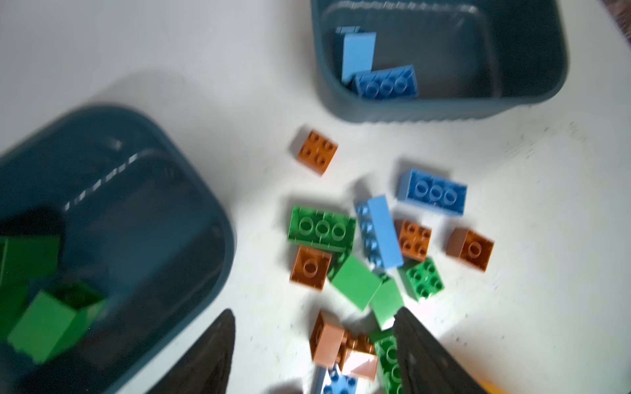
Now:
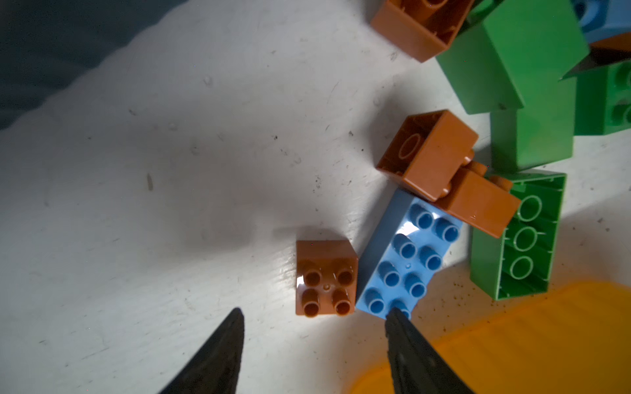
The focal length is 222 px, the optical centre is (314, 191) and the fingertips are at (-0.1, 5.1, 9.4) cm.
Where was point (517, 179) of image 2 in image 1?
[379, 339]
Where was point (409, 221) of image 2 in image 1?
[328, 378]
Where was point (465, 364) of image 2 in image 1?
out of view
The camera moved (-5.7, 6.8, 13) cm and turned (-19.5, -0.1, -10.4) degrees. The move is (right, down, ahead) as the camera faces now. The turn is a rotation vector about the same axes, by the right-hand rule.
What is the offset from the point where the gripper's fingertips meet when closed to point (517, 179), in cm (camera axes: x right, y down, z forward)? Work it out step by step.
Match in image 1: (379, 339)
Lens distortion: small
Corrected for the turn = (379, 339) rotated by (19.5, 0.1, 10.4) degrees = (352, 255)
Shift in x = 352 - 517 = -165 px
Pixels from centre = 352 - 314 = 38 px
Depth = (focal length * move right - pixels from centre * move ahead) / shift = (222 * (-5.7) - 38 * 13) / (-165) = (-1265.4 - 494) / (-165) = -1759.4 / (-165) = 10.7 cm
Right of the camera = (x - centre x) * depth / focal length = (517 - 314) * 10.7 / 222 = 9.8 cm
Down from the camera = (y - centre y) * depth / focal length = (179 - 191) * 10.7 / 222 = -0.6 cm
From the fingertips = (right, down, depth) - fingertips = (9.8, -0.6, 10.7) - (-0.1, 5.1, 9.4) = (9.9, -5.7, 1.3) cm
If I closed now, would that point be between the fingertips? no
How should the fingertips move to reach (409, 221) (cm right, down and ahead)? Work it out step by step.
Match in image 1: (328, 378)
Lens distortion: small
Corrected for the turn = (328, 378) rotated by (19.5, 0.1, 10.4) degrees = (304, 274)
Shift in x = 304 - 409 = -105 px
Pixels from centre = 304 - 314 = -10 px
Depth = (focal length * move right - pixels from centre * move ahead) / shift = (222 * (-5.7) - (-10) * 13) / (-105) = (-1265.4 - (-130)) / (-105) = -1135.4 / (-105) = 10.8 cm
Right of the camera = (x - centre x) * depth / focal length = (409 - 314) * 10.8 / 222 = 4.6 cm
Down from the camera = (y - centre y) * depth / focal length = (221 - 191) * 10.8 / 222 = 1.5 cm
From the fingertips = (right, down, depth) - fingertips = (4.6, 1.5, 10.8) - (-0.1, 5.1, 9.4) = (4.7, -3.6, 1.4) cm
If I closed now, would that point be between the fingertips? no
